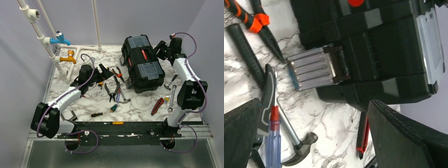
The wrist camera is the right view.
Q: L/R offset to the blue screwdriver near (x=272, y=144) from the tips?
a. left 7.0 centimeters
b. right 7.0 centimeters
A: a
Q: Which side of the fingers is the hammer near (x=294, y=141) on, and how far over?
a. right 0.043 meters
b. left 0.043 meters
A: b
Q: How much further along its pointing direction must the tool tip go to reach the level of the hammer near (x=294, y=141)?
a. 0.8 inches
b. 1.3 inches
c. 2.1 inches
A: c
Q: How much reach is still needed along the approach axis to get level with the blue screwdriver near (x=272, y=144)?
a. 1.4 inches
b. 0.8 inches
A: a
